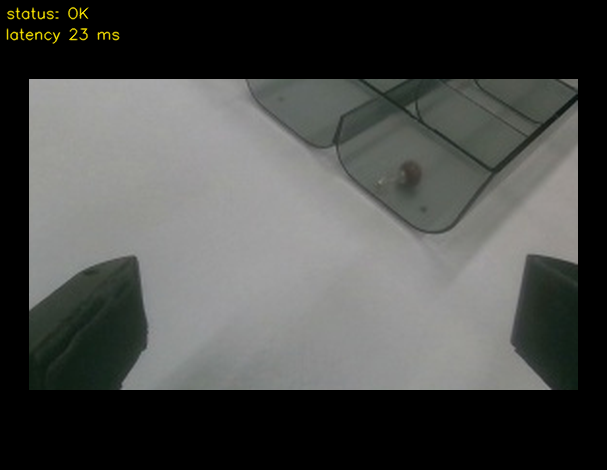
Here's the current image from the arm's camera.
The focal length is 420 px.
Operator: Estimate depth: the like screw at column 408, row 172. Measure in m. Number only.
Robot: 0.16
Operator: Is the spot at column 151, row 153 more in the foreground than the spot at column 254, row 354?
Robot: No
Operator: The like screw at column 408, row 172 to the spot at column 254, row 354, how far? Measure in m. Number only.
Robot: 0.09
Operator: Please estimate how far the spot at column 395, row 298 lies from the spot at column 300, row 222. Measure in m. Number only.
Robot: 0.05
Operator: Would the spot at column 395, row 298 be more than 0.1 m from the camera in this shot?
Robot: Yes
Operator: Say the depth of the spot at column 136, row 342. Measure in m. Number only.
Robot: 0.08
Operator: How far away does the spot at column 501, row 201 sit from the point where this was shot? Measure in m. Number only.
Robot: 0.20
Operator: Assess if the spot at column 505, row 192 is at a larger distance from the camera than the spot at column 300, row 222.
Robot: Yes
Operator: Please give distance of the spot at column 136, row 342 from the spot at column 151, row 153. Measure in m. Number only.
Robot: 0.11
